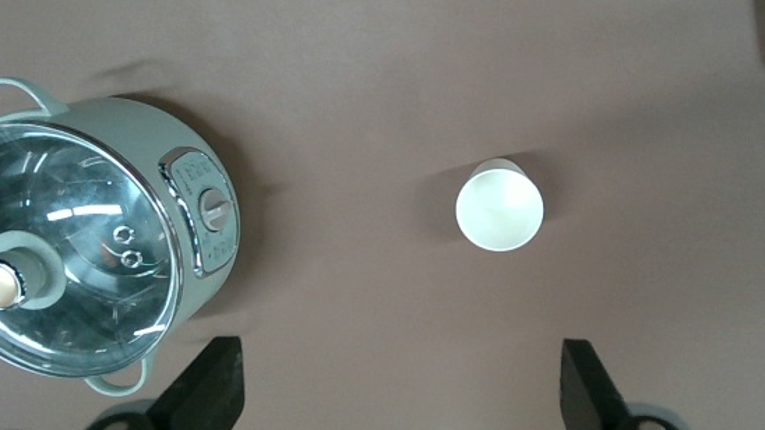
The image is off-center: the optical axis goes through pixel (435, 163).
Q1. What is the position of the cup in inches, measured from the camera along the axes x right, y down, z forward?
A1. (2.2, 1.4, 18.9)

